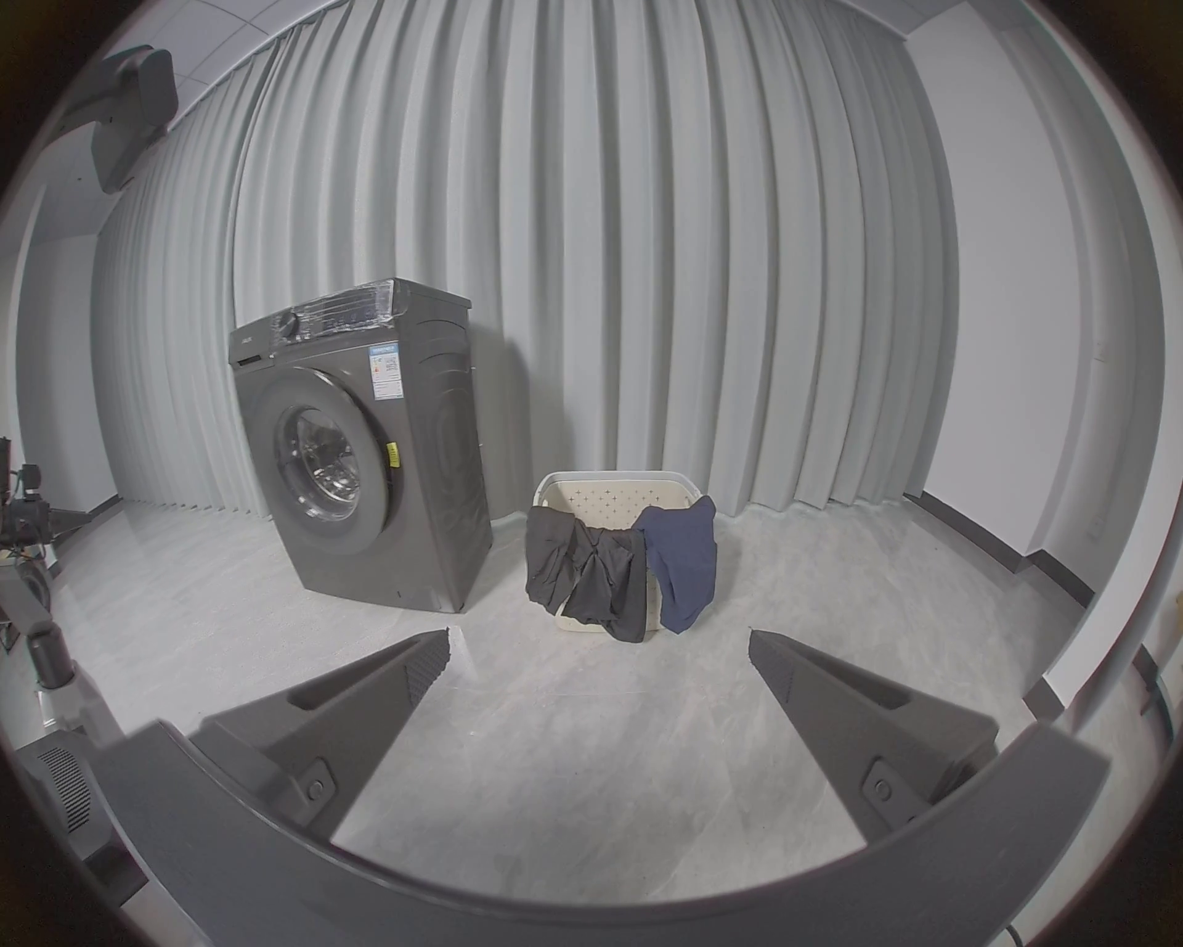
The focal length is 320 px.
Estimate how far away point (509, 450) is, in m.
1.240
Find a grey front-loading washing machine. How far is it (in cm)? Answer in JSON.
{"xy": [355, 383], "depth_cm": 56.6}
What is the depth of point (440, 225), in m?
0.900
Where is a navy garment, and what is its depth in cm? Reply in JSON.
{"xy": [679, 537], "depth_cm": 60.8}
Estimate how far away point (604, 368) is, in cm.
106.8
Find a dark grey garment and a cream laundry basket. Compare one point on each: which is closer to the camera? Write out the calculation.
Dark grey garment: at (581, 563), depth ≈ 63.2 cm
Cream laundry basket: at (605, 498), depth ≈ 88.8 cm
Comparison: 63.2 < 88.8
Closer to the camera: dark grey garment
